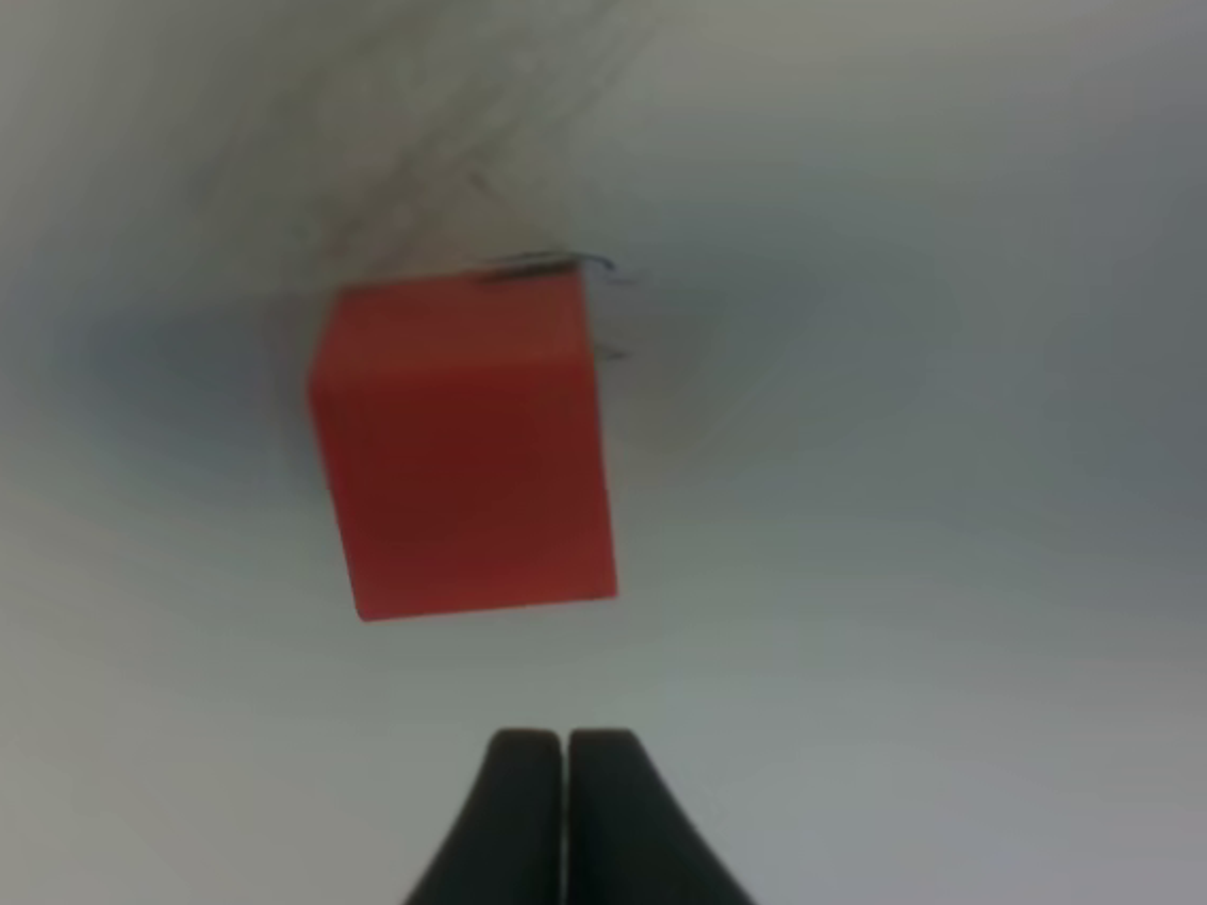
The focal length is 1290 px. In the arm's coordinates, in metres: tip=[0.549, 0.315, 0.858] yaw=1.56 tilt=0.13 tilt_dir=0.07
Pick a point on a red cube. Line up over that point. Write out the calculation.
Red cube: pixel (452, 386)
Spot straight below the gripper: (553, 440)
Gap right in the picture: about -0.014 m
Gap up in the picture: about 0.008 m
Picture right, in the arm's axes = (cos(yaw), sin(yaw)) = (cos(1.56), sin(1.56)) = (0.011, 1.000)
Picture up, in the arm's axes = (-sin(yaw), cos(yaw)) = (-1.000, 0.011)
Move = gap right * picture right + gap up * picture up = -0.014 * (0.011, 1.000) + 0.008 * (-1.000, 0.011) = (-0.008, -0.014) m
Target = tip + move = (0.549, 0.315) + (-0.008, -0.014) = (0.541, 0.301) m
Distance to move = sqrt((-0.008)^2 + (-0.014)^2) = 0.016 m
Lined up before moving (within 0.02 m)? 0.016 < 0.02, so yes
